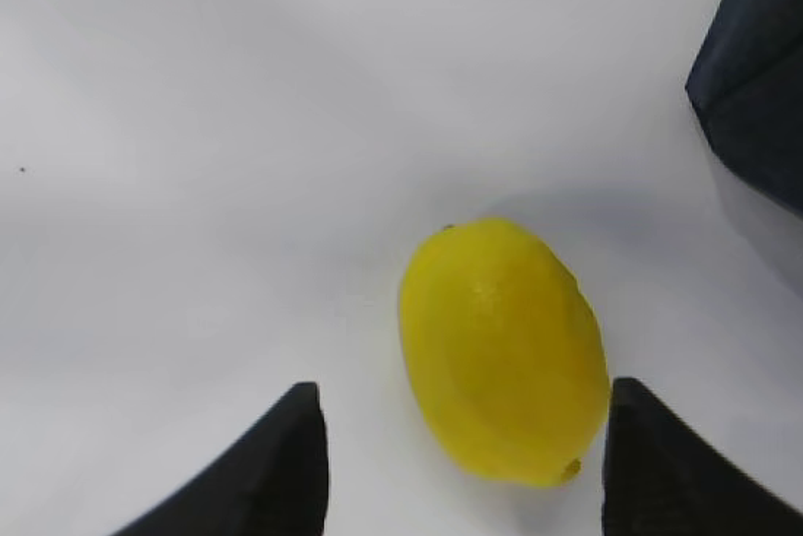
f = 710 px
distance camera the fruit
16.8 cm
will need to grip the fruit, how wide is it
5.1 cm
